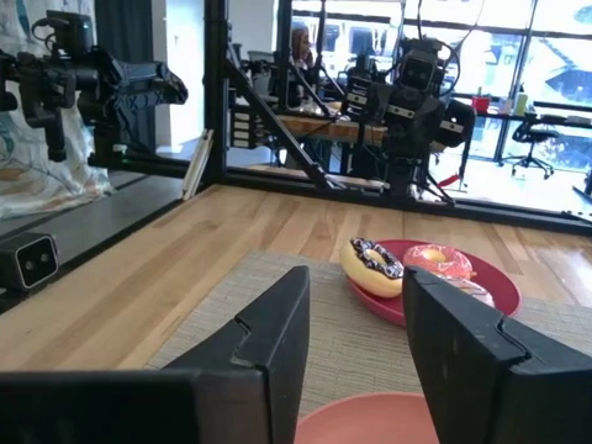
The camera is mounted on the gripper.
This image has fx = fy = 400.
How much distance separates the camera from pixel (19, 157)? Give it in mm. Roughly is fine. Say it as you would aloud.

two thousand five hundred ninety-six millimetres

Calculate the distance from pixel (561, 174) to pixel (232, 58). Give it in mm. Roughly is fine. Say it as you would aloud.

three thousand eight hundred nineteen millimetres

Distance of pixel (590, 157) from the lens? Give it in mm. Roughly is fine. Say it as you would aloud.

three thousand four hundred eighteen millimetres

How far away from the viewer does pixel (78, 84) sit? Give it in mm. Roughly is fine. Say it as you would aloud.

seven hundred fifty-three millimetres

